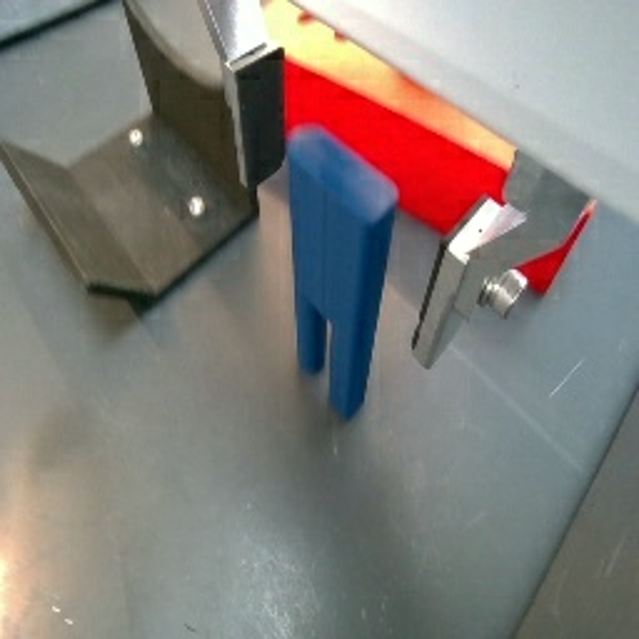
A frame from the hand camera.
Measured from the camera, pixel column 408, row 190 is 245 mm away.
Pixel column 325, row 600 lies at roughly 159 mm from the camera.
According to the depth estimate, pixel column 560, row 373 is 204 mm from the camera.
